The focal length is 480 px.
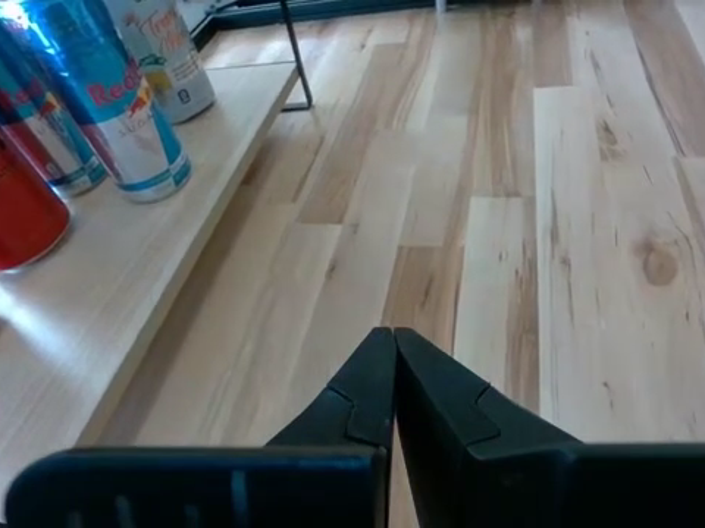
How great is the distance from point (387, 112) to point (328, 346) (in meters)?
0.254

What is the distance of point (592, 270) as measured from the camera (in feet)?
0.918

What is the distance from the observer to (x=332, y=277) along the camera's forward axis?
31.5 cm

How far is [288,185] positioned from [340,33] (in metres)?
0.296

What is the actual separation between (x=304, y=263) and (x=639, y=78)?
0.324 metres

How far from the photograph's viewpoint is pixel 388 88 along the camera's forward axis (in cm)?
46.9

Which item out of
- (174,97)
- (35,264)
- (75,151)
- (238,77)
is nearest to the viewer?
(35,264)

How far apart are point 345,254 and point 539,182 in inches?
5.79

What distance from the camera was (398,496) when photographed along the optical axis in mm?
217

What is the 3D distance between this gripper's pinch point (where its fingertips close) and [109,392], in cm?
18.7

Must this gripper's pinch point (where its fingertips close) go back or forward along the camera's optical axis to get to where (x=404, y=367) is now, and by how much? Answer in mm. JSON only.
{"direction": "back", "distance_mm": 24}

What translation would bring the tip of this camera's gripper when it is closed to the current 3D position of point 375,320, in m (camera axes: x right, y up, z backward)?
(0.004, -0.014, -0.177)

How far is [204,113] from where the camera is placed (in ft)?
1.338

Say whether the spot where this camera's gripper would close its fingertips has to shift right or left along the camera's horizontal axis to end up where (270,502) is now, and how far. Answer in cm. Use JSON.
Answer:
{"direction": "left", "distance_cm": 1.6}

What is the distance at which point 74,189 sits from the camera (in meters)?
0.352

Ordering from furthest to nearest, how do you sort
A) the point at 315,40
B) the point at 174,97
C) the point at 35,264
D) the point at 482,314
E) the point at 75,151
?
the point at 315,40
the point at 174,97
the point at 75,151
the point at 35,264
the point at 482,314

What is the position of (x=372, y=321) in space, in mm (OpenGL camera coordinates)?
(12, -35, -285)

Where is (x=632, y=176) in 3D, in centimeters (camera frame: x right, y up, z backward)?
(19.1, 6.0, -32.5)

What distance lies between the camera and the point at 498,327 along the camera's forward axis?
0.266 m

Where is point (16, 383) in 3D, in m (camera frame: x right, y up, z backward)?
(-0.176, -0.063, -0.245)

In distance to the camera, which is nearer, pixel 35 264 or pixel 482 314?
pixel 482 314

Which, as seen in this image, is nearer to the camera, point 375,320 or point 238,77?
point 375,320

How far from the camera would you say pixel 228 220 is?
377mm

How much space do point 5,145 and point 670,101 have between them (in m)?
0.470

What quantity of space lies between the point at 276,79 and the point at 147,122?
0.153 m

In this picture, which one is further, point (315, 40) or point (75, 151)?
point (315, 40)

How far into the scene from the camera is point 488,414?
6.5cm
